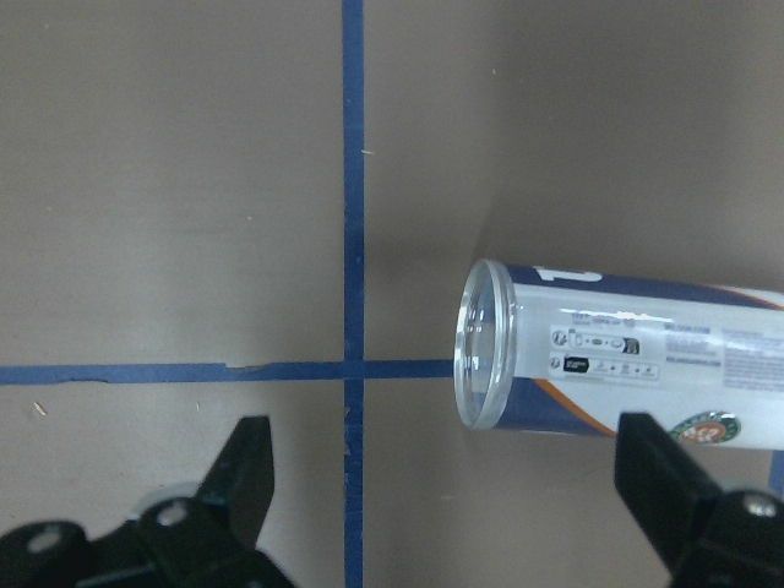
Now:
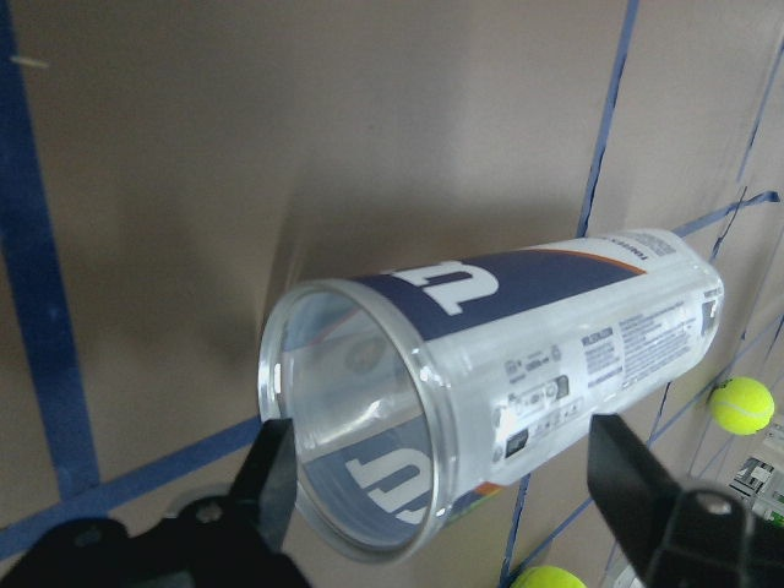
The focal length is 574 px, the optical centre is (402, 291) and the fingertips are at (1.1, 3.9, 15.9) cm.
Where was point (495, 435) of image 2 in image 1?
[552, 349]
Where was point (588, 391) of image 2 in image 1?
[666, 363]
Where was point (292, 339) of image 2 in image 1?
[481, 303]
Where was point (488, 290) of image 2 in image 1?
[587, 279]
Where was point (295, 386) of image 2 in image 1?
[481, 332]
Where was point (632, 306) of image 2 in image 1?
[747, 324]
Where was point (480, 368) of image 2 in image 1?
[549, 306]
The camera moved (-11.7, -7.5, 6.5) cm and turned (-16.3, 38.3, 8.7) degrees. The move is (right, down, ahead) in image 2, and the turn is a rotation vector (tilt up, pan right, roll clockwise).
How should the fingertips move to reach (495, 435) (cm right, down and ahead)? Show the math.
Match in image 1: (552, 349)
Lens distortion: small
Without the rotation = (552, 349) rotated by (16.3, -38.3, -8.7) degrees = (142, 184)
Parallax in x = 142 - 495 = -353 px
Pixels from centre = 142 - 402 = -260 px
Depth = (focal length * move right - pixels from centre * move ahead) / parallax = (574 * (-11.7) - (-260) * 6.5) / (-353) = (-6715.8 - (-1690)) / (-353) = -5025.8 / (-353) = 14.2 cm
Right of the camera = (x - centre x) * depth / focal length = (495 - 402) * 14.2 / 574 = 2.3 cm
Down from the camera = (y - centre y) * depth / focal length = (435 - 291) * 14.2 / 574 = 3.6 cm
From the fingertips = (right, down, depth) - fingertips = (2.3, 3.6, 14.2) - (1.1, 3.9, 15.9) = (1.2, -0.3, -1.7) cm
Would closing now pinch that exact spot? yes
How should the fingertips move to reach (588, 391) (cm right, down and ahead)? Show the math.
Match in image 1: (666, 363)
Lens distortion: small
Without the rotation = (666, 363) rotated by (16.3, -38.3, -8.7) degrees = (257, 184)
Parallax in x = 257 - 588 = -331 px
Pixels from centre = 257 - 402 = -145 px
Depth = (focal length * move right - pixels from centre * move ahead) / parallax = (574 * (-11.7) - (-145) * 6.5) / (-331) = (-6715.8 - (-942.5)) / (-331) = -5773.3 / (-331) = 17.4 cm
Right of the camera = (x - centre x) * depth / focal length = (588 - 402) * 17.4 / 574 = 5.6 cm
Down from the camera = (y - centre y) * depth / focal length = (391 - 291) * 17.4 / 574 = 3.0 cm
From the fingertips = (right, down, depth) - fingertips = (5.6, 3.0, 17.4) - (1.1, 3.9, 15.9) = (4.5, -0.9, 1.5) cm
Would closing now pinch that exact spot? no
